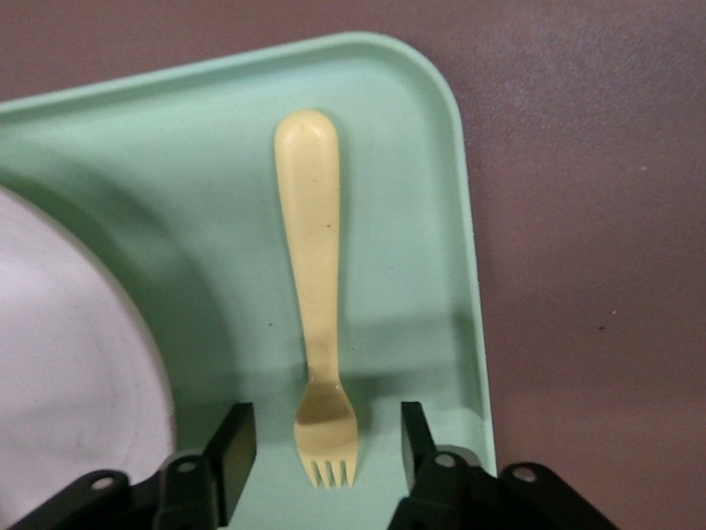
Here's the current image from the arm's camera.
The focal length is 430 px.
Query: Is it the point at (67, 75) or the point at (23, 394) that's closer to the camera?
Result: point at (67, 75)
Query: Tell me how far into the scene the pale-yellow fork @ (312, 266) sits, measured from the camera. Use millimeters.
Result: 147
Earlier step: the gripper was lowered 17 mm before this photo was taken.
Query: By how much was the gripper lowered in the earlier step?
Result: 17 mm
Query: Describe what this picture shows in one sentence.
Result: A pale-yellow fork lies on a mint-green tray beside part of a round, pale plate, with two black gripper fingers at the bottom edge and a brownish surface underneath.
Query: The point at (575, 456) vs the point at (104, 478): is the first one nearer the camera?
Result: Nope
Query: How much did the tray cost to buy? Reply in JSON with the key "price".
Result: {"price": "can't tell from the photo"}
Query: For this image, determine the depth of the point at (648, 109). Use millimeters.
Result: 142
